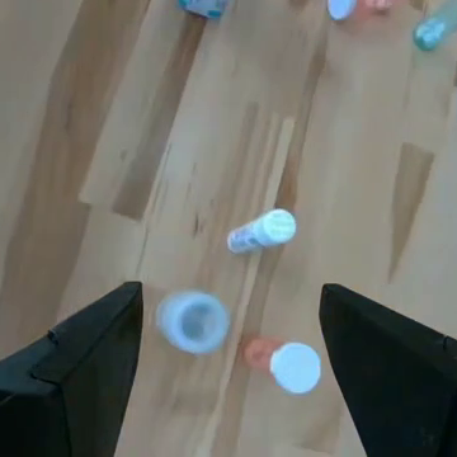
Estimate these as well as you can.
Relative to the gripper, is the white cap @ (296, 359) on the right or the left in this photo?
[A] right [B] left
Answer: A
is the robot hand on the right or left of the white-capped bottle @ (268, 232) in this shot?
[A] left [B] right
Answer: A
Would the fingertips end up short of the white cap @ (296, 359) if the gripper moved forward exactly 20 centimeters?
[A] No [B] Yes
Answer: A
gripper needs to back off from the white cap @ (296, 359) — up or down in the frame?
[A] down [B] up
Answer: B
